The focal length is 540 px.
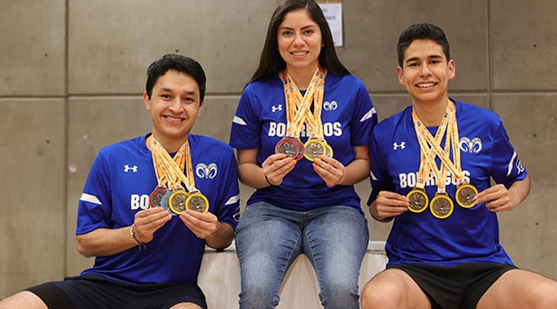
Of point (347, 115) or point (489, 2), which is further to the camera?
point (489, 2)

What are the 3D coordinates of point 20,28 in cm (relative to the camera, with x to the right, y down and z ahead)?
(-192, -94, 415)

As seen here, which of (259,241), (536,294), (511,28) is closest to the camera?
(536,294)

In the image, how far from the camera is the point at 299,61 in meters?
2.69

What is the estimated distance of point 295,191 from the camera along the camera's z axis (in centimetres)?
269

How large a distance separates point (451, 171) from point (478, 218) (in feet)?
0.84

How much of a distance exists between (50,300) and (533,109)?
3301 mm

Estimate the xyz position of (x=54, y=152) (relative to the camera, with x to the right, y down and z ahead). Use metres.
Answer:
(-1.68, -0.01, 4.16)

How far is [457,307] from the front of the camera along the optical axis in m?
2.27

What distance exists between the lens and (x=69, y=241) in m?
4.19

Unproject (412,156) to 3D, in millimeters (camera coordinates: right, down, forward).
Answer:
(635, 11, 2535)

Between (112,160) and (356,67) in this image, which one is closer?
(112,160)

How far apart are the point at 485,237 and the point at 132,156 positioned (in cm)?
171

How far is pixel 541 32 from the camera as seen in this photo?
3.79m

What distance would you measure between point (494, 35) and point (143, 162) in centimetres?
265

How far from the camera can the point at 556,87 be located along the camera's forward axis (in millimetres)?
3803

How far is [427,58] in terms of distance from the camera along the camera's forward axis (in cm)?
256

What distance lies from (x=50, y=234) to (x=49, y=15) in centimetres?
164

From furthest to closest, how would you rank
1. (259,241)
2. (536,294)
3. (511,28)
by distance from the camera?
(511,28) → (259,241) → (536,294)

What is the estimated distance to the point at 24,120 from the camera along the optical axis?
4.17 metres

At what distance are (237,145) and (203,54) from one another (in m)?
1.45

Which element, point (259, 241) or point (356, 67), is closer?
point (259, 241)

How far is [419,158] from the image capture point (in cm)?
252
